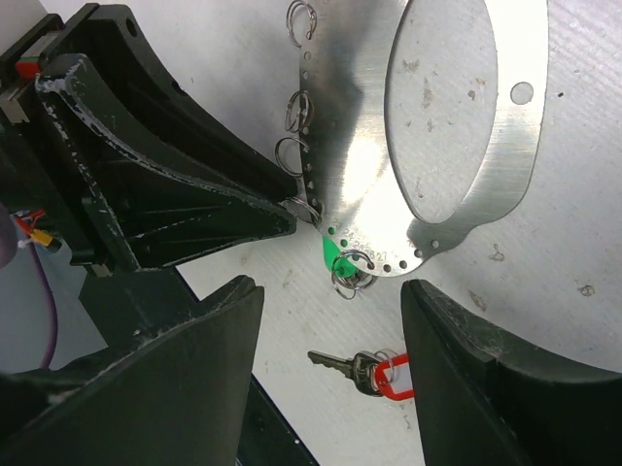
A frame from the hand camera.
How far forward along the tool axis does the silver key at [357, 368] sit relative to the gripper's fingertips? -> 11 mm
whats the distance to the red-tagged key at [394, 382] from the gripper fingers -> 101 mm
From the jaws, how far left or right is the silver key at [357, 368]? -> Right: 14 mm
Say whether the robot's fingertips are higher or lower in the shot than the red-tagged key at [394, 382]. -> Higher
